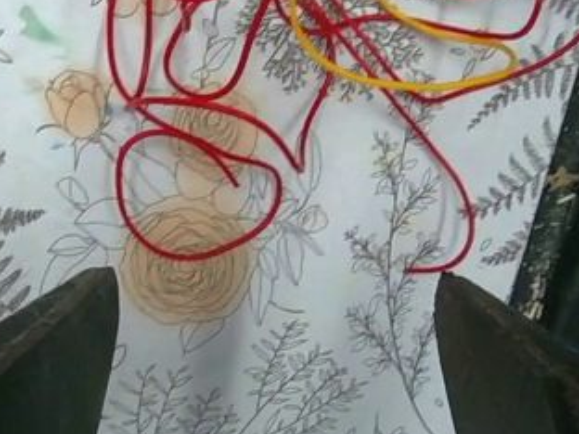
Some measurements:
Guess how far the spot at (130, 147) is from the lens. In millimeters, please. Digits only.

211

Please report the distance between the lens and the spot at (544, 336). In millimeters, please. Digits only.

109

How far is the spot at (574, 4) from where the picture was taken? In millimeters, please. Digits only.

238

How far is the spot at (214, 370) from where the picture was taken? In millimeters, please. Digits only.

232

